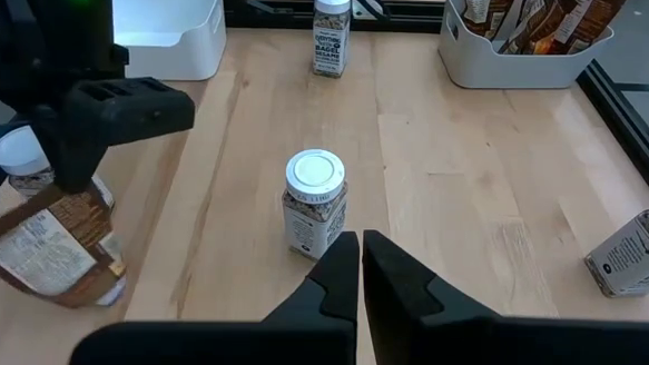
Is it more than 0.38 meters from the camera to the mid-table jar @ (x=315, y=204)? Answer yes or no. Answer: no
Please compare the spot at (x=498, y=254) and the spot at (x=108, y=17) and say which is nearer to the camera. Reply in plain English. Answer: The spot at (x=108, y=17).
From the camera, how far is the spot at (x=258, y=312)? (in meters) Roughly is fine. Reply in plain English. Answer: Depth: 0.31 meters.
Which of these is closer to the viewer: the spot at (x=227, y=18) or the spot at (x=222, y=90)? Reply in plain English. Answer: The spot at (x=222, y=90), I think.
How far away does the spot at (x=607, y=65) sit from the point where this was shot? (in meters) Roughly is fine. Reply in plain English. Answer: That's 2.08 meters.
I'd like the distance from the camera to the spot at (x=500, y=74). (in meters) Roughly is fine. Reply in plain English. Answer: Its depth is about 0.49 meters.
